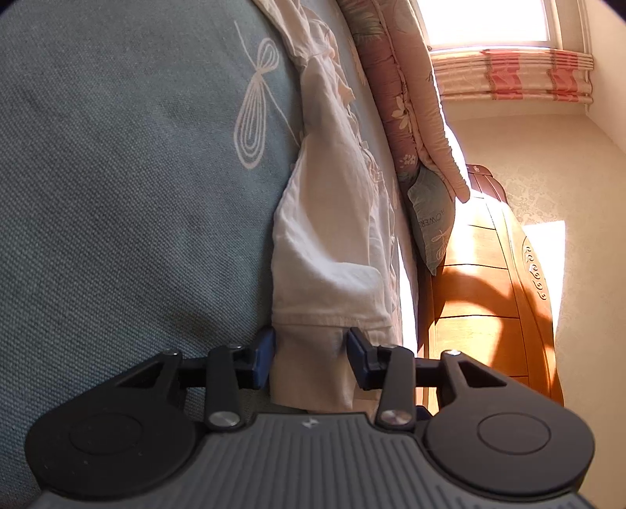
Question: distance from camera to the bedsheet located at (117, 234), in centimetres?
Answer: 8.6 centimeters

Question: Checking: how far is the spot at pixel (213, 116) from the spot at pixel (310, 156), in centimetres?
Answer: 9.7 centimeters

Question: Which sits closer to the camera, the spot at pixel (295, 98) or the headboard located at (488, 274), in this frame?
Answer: the spot at pixel (295, 98)

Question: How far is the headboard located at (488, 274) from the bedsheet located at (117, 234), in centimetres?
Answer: 134.5 centimeters

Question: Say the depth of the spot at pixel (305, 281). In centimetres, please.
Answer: 15.1 centimeters

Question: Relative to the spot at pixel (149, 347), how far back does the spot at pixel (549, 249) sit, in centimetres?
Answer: 107.6 centimeters

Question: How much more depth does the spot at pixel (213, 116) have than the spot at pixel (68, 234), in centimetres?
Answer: 6.6 centimeters

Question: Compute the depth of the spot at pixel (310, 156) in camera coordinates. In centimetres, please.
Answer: 21.7 centimeters

